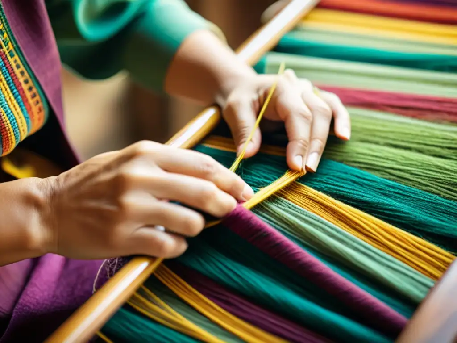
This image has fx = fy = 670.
sensor-to-yellow thread at <257, 121> distance: 23.6 inches
estimated depth of the yellow yarn strand at <373, 230>: 20.7 inches
